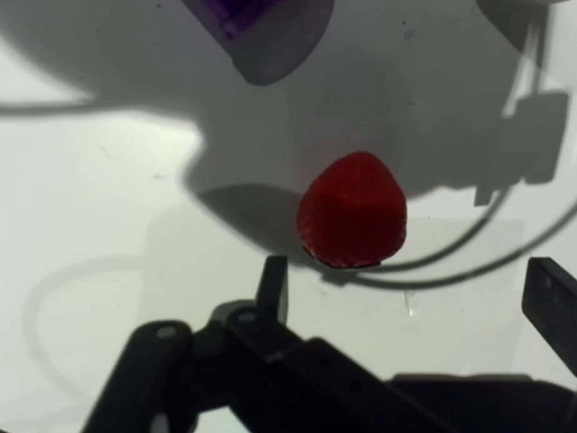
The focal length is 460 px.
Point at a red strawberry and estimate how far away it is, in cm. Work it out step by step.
Position in the image: (352, 209)
Edge pixels: (303, 246), (398, 186)
Apparent size = √((398 − 303)² + (246 − 186)²) = 112 px
Real size ≈ 4.4 cm
Distance = focal length × real size / apparent size = 460 × 4.4 / 112 = 18.1 cm
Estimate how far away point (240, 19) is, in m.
0.144
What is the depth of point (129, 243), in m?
0.206
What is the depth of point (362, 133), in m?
0.196
